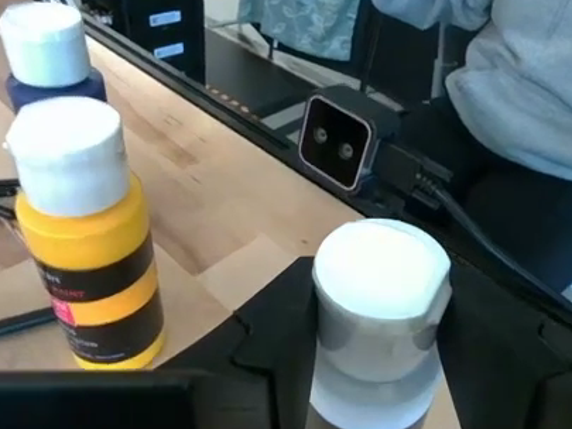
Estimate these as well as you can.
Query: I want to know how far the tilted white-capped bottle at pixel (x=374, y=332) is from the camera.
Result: The camera is 8.2 centimetres from the tilted white-capped bottle at pixel (x=374, y=332).
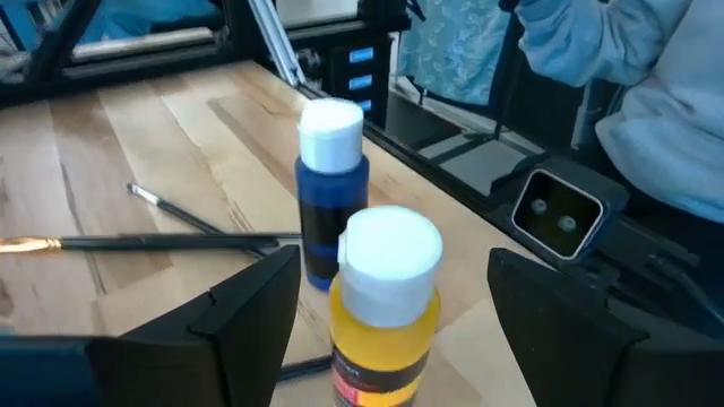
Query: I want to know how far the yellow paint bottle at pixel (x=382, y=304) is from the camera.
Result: The camera is 9.1 centimetres from the yellow paint bottle at pixel (x=382, y=304).
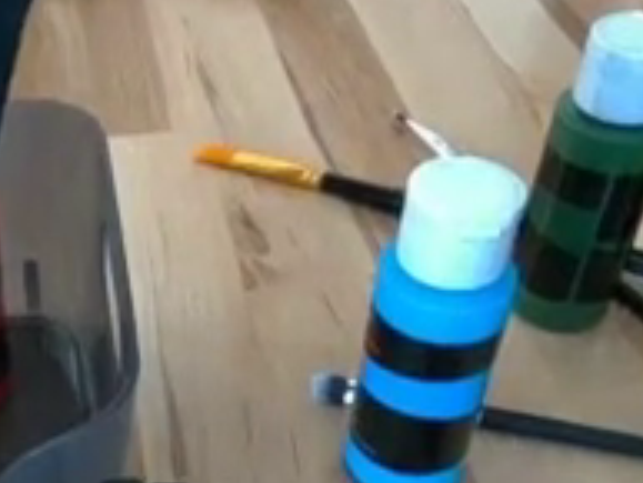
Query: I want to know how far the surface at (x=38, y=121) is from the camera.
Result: The camera is 31.7 centimetres from the surface at (x=38, y=121).
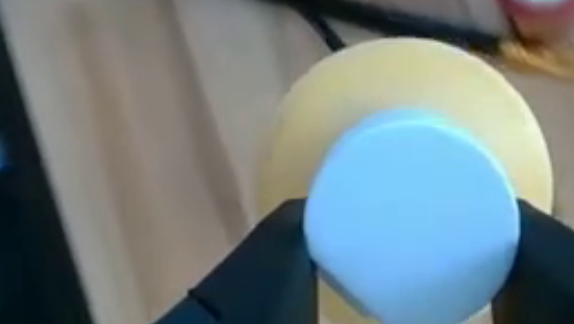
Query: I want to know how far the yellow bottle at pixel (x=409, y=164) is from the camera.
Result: The camera is 8.8 centimetres from the yellow bottle at pixel (x=409, y=164).
